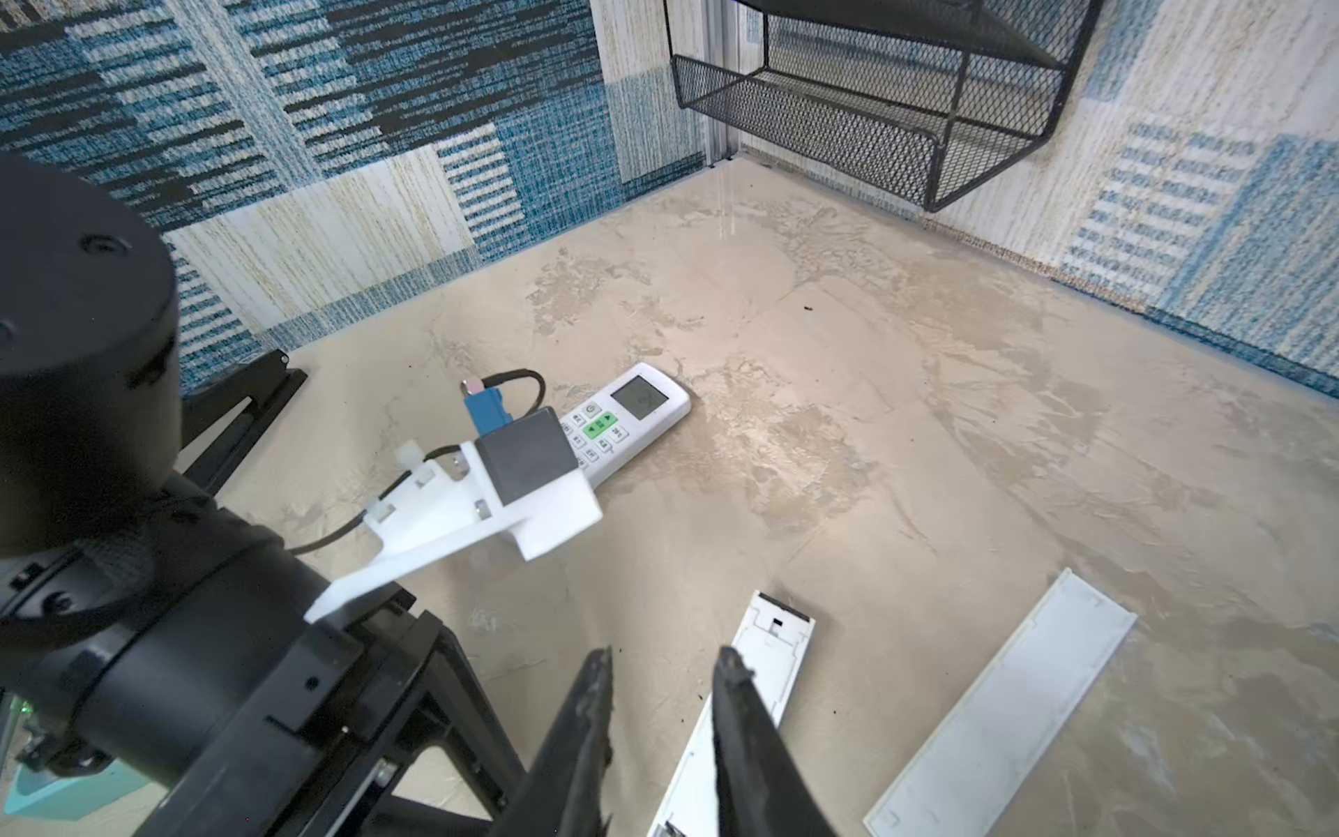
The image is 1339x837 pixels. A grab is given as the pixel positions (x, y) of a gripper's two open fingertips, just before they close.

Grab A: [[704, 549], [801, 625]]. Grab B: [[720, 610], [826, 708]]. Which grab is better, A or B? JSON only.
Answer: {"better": "B", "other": "finger_hits_object"}

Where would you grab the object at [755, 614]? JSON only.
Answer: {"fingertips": [[720, 630], [822, 690]]}

